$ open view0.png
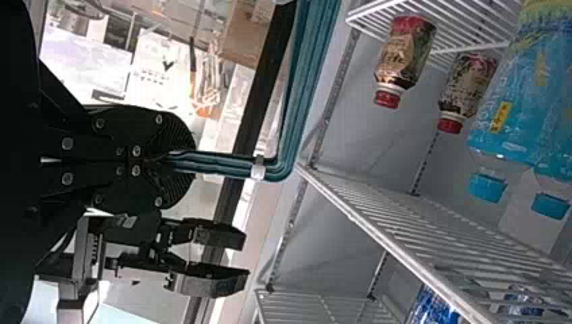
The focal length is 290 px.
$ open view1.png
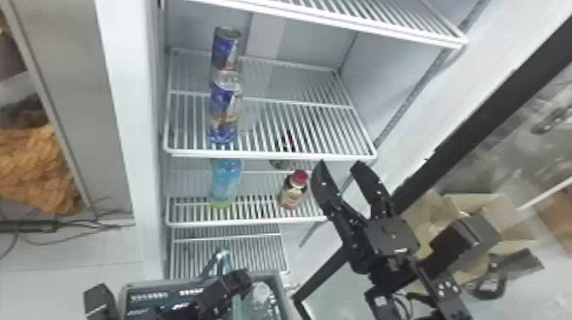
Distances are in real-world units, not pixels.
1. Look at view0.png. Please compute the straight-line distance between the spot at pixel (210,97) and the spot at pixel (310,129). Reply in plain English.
Estimated: 22.1 centimetres.
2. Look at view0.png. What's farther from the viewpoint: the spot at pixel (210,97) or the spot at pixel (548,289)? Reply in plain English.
Looks like the spot at pixel (210,97).
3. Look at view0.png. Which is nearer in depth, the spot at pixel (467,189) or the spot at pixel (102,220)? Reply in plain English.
The spot at pixel (102,220) is nearer.
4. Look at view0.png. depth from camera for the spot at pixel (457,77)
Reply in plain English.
I'd estimate 47.0 centimetres.
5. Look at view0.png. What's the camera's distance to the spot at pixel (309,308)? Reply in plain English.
Depth: 62.0 centimetres.
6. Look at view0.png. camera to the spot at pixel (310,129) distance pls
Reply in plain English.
The spot at pixel (310,129) sits about 59.1 centimetres away.
